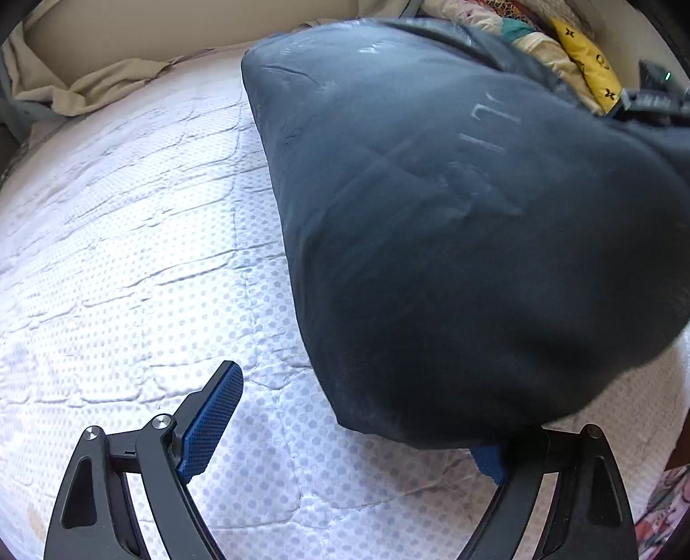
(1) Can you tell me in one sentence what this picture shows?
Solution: A gripper with blue pads on its fingers is at a large, dark, padded-looking item above a white quilted mattress, with some colourful fabrics in the background.
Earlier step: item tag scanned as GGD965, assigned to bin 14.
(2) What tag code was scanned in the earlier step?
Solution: It was GGD965.
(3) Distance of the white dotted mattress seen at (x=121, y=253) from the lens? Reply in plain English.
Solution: I'd say 0.159 metres.
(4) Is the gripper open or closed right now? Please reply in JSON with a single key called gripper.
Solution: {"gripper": "open"}
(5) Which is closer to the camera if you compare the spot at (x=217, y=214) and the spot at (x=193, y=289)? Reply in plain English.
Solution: The spot at (x=193, y=289) is nearer.
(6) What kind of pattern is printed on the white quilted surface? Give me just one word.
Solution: Dots
